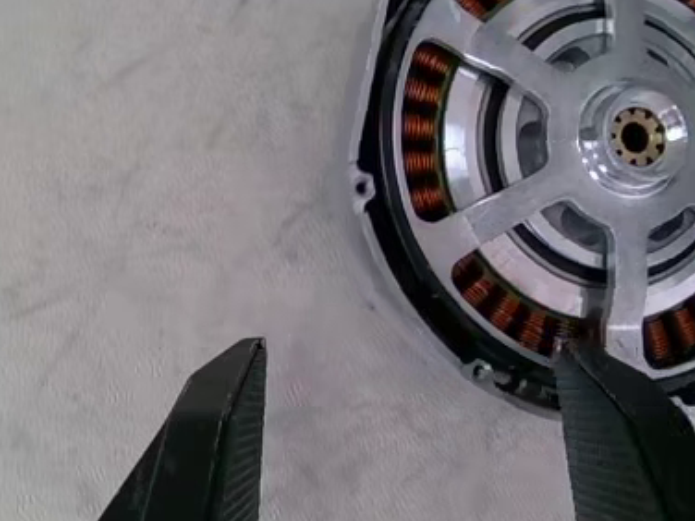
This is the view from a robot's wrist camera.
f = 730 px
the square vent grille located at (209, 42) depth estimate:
No square vent grille in this image
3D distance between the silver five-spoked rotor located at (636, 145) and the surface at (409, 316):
4.9 cm
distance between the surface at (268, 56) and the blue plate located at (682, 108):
Blue plate not found
